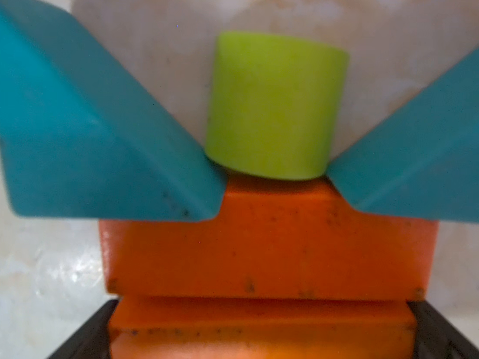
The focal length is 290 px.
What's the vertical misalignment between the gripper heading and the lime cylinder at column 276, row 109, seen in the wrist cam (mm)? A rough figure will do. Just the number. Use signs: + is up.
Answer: 67
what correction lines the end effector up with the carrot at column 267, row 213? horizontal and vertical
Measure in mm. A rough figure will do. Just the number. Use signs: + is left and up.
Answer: (-4, 43)
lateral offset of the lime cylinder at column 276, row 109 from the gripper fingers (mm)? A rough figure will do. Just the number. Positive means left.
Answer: -5
